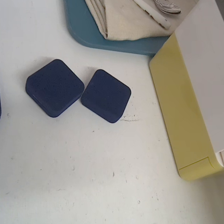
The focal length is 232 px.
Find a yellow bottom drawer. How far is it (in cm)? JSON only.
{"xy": [182, 112], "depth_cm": 33.1}
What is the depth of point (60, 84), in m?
0.304
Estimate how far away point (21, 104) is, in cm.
29.2
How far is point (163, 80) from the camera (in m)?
0.364
